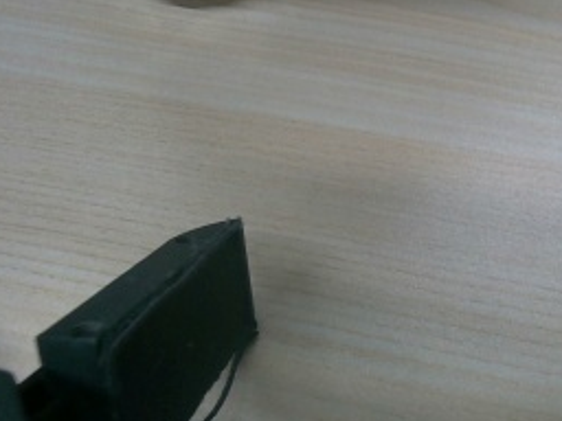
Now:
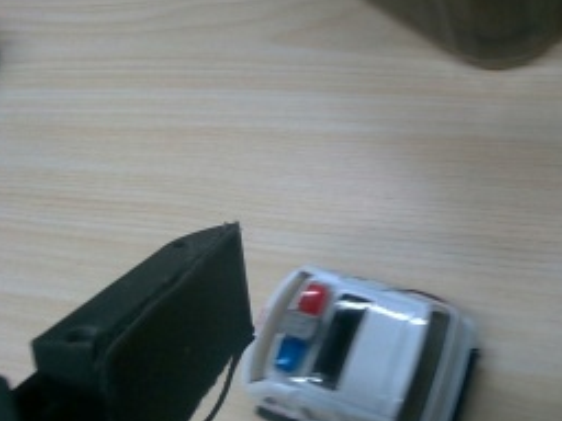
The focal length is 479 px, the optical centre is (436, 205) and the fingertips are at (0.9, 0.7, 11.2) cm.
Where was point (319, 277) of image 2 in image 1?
out of view
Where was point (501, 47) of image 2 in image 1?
out of view
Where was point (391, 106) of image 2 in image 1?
[27, 36]
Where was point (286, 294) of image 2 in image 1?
out of view
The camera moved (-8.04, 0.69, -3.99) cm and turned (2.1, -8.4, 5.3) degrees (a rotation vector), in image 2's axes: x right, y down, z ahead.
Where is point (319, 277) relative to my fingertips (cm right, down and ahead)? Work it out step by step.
Match in image 1: out of view, so can't triangulate
Depth by eye: about 11.8 cm
Right of the camera = (x - centre x) * depth / focal length = (319 - 436) * 11.8 / 479 = -2.9 cm
Down from the camera = (y - centre y) * depth / focal length = (277 - 205) * 11.8 / 479 = 1.8 cm
Offset = (right, down, depth) - fingertips = (-2.9, 1.8, 11.8) - (0.9, 0.7, 11.2) = (-3.8, 1.1, 0.6) cm
Would closing now pinch that exact spot? maybe
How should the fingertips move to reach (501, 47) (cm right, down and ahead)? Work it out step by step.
Match in image 1: out of view, so can't triangulate
Depth by eye: about 17.8 cm
Right of the camera = (x - centre x) * depth / focal length = (501 - 436) * 17.8 / 479 = 2.4 cm
Down from the camera = (y - centre y) * depth / focal length = (47 - 205) * 17.8 / 479 = -5.9 cm
Offset = (right, down, depth) - fingertips = (2.4, -5.9, 17.8) - (0.9, 0.7, 11.2) = (1.5, -6.6, 6.6) cm
Would closing now pinch that exact spot? no
